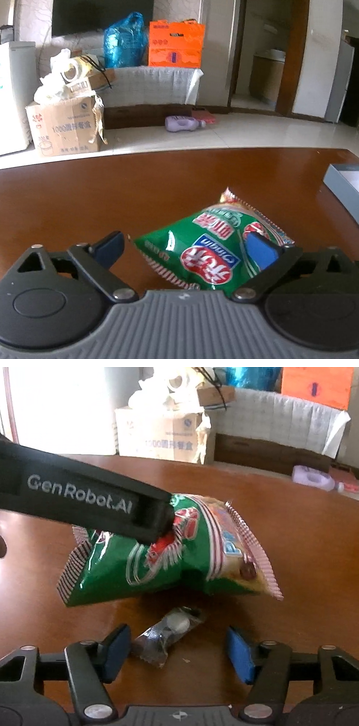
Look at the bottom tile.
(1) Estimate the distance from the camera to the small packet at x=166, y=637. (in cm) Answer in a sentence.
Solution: By my estimate, the small packet at x=166, y=637 is 13.1 cm from the camera.
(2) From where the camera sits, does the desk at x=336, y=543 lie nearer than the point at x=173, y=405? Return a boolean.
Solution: True
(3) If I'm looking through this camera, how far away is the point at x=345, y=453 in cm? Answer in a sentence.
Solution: The distance between the lens and the point at x=345, y=453 is 166.1 cm.
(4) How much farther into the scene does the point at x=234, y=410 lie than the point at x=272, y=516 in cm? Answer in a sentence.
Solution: The distance from the camera to the point at x=234, y=410 exceeds that to the point at x=272, y=516 by 117.3 cm.
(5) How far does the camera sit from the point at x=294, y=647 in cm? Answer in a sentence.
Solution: The camera's distance to the point at x=294, y=647 comes out to 15.3 cm.
